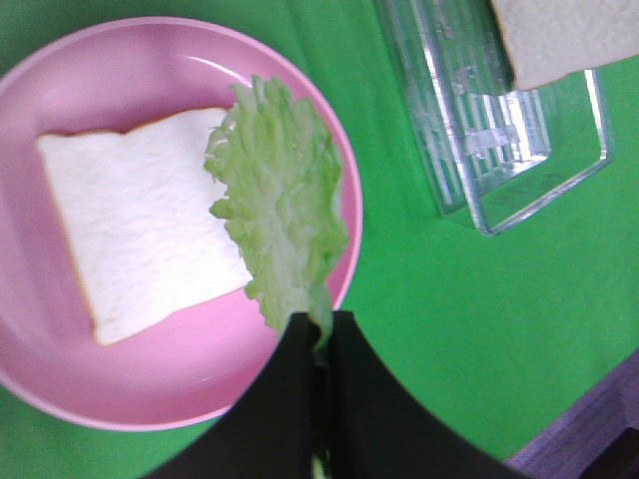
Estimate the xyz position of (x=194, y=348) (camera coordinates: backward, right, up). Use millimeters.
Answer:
(-284, -71, -75)

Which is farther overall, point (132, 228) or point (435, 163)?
point (435, 163)

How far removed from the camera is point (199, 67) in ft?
0.877

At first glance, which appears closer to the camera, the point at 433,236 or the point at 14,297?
the point at 14,297

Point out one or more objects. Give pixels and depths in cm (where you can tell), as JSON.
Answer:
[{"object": "plate", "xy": [101, 60], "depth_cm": 24.5}, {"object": "lettuce leaf", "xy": [282, 214]}, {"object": "bread slice", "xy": [141, 225], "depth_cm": 24.6}]

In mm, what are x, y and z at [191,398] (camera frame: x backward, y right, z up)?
(-272, -69, -99)

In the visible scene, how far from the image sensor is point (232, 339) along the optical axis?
29.3 centimetres

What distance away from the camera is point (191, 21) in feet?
0.803

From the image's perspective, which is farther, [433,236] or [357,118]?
[433,236]

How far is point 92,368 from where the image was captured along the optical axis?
0.845ft

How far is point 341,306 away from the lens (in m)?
0.337

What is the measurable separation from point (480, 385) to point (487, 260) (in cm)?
10.3

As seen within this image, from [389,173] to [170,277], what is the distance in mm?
165

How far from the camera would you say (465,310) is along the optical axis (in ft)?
1.273

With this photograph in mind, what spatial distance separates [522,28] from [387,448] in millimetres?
351

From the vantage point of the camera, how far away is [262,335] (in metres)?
0.297

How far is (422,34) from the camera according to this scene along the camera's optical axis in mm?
290

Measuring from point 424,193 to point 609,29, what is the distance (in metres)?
0.152
